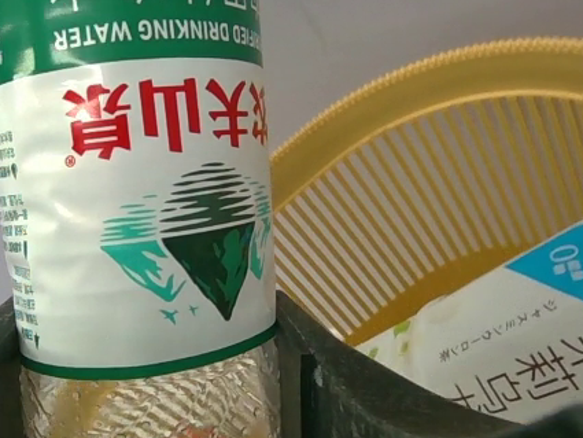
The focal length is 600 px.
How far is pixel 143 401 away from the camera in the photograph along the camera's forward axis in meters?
0.105

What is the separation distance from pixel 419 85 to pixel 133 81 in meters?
0.151

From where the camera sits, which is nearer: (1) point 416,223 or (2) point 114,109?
(2) point 114,109

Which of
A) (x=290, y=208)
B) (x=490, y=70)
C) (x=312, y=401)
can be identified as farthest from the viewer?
(x=290, y=208)

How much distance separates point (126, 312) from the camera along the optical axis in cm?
10.2

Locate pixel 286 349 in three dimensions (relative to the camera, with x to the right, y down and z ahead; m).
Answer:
(-0.001, 0.025, 0.114)

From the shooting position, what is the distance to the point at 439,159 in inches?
9.90

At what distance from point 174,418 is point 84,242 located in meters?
0.037

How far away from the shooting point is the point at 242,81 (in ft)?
0.376

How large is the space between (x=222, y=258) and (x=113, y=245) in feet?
0.068

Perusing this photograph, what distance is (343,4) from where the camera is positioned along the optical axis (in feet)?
0.804

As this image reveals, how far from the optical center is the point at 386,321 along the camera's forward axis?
306 mm

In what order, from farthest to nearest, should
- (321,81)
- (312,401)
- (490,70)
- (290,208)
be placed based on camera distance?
(321,81)
(290,208)
(490,70)
(312,401)

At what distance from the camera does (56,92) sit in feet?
0.323

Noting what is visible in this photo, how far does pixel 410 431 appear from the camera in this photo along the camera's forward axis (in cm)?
6.4

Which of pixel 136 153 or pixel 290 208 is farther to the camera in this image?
pixel 290 208

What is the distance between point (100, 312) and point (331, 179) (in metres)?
0.168

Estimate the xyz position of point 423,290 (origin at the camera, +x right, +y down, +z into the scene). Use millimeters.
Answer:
(61, 34, 302)

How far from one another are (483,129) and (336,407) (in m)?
0.174

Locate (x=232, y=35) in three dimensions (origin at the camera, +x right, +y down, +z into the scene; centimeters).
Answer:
(-1.1, -3.5, 11.2)

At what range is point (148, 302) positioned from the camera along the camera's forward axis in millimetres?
103

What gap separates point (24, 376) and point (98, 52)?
0.064 metres
